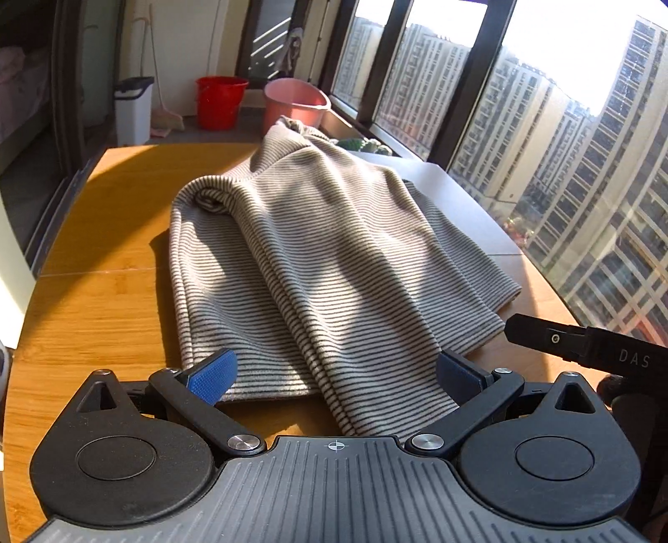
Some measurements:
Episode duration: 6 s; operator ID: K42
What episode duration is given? 6 s
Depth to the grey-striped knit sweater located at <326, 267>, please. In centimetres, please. Close to 26.0 centimetres.
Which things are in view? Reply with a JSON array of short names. ["striped garment", "wooden table", "gripper", "red bucket", "pink bucket", "white bin with dark lid", "windows", "high-rise buildings"]
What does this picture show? A black gripper with blue pads faces a striped garment lying on a wooden table, beside windows looking out on tall apartment buildings.
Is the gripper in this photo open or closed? It is open
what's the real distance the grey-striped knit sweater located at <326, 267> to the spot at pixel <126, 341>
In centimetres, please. They're about 16.9 centimetres apart.
